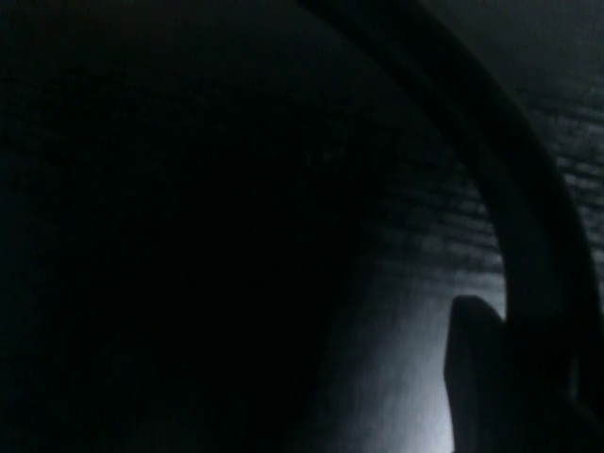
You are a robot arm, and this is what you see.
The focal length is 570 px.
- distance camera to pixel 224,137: 207 mm
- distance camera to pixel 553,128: 195 mm
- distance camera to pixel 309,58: 201 mm
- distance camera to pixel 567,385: 94 mm
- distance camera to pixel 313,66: 201 mm
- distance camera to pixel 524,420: 75 mm
